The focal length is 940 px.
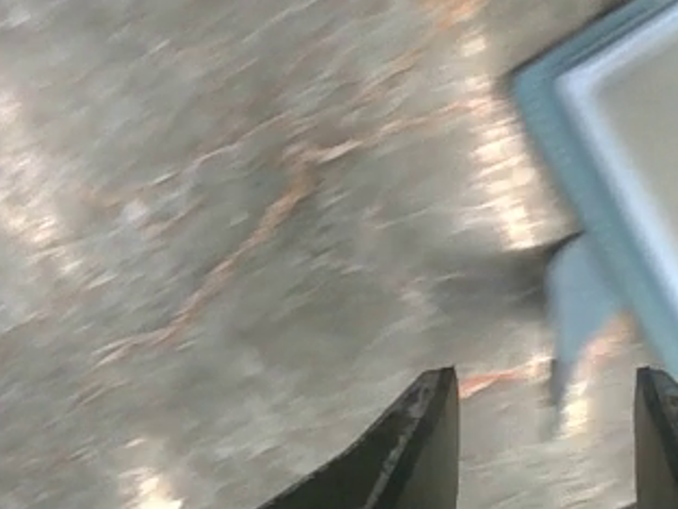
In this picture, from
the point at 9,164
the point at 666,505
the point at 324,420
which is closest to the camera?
the point at 666,505

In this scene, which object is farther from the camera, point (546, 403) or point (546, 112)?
point (546, 403)

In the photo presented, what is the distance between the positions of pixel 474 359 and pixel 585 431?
0.120 feet

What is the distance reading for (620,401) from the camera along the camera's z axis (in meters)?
0.229

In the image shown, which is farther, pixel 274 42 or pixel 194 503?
pixel 194 503

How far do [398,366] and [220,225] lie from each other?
0.166 ft

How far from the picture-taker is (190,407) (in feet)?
0.707

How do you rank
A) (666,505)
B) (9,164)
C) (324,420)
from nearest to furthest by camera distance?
(666,505) → (9,164) → (324,420)

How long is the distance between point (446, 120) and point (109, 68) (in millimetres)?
67

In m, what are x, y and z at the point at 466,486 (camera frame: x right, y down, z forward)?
(0.031, 0.057, 0.229)

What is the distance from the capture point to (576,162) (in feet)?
0.682

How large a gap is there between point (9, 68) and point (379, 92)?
69 mm

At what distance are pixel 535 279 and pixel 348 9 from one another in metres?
0.074

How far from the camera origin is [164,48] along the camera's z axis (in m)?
0.198

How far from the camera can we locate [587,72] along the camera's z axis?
20.2 cm

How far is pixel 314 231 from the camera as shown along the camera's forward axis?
0.210 meters

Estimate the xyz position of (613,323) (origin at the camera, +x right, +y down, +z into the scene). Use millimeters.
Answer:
(67, 17, 223)

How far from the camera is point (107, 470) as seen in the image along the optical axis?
0.711 ft

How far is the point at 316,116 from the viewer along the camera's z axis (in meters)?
0.204

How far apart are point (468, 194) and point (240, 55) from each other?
2.21 inches

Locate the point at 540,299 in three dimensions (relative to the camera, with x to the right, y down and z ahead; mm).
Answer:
(48, 11, 220)

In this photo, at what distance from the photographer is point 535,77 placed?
204 millimetres
